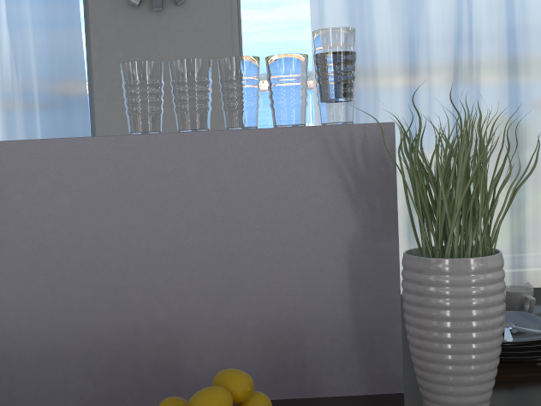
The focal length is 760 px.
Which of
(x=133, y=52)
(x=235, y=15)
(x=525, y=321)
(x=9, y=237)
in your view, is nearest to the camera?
(x=9, y=237)

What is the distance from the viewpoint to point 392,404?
3.99ft

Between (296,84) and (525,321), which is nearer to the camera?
(296,84)

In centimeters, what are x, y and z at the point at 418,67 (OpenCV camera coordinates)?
(81, -75, 424)

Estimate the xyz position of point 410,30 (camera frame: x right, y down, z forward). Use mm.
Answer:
(760, -941, 4188)

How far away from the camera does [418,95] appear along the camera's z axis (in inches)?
167

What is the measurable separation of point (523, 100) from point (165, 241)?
350 centimetres

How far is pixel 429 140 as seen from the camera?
426 centimetres

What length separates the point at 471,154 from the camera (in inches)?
169

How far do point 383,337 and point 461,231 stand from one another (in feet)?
0.84

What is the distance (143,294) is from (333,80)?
468 mm

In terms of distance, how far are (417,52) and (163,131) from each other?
1.46 metres

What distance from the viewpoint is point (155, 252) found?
1226 mm

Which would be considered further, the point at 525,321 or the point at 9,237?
the point at 525,321

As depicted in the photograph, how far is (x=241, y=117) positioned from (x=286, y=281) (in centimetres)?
28

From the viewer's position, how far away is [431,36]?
166 inches

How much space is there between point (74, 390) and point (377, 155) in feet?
2.06

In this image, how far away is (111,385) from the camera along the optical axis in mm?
1236

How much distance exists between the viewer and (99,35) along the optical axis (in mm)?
3990

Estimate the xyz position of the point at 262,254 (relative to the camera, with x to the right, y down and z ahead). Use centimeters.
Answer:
(-1, 8, 124)

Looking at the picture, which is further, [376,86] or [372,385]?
[376,86]

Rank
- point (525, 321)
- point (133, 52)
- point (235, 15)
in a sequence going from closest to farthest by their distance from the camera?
point (525, 321) → point (133, 52) → point (235, 15)

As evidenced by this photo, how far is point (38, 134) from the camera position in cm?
412
